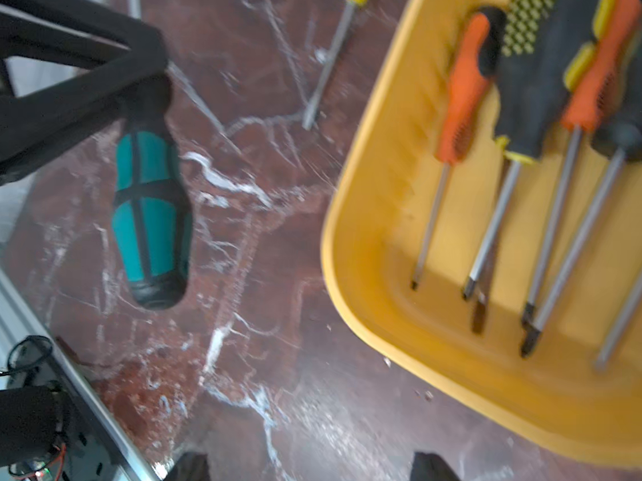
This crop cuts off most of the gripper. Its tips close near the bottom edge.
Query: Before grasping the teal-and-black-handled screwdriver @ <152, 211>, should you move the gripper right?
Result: No.
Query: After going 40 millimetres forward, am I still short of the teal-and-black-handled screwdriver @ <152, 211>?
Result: Yes.
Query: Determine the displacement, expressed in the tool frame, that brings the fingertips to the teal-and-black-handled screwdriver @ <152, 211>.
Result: Left by 55 millimetres / up by 37 millimetres / forward by 64 millimetres.
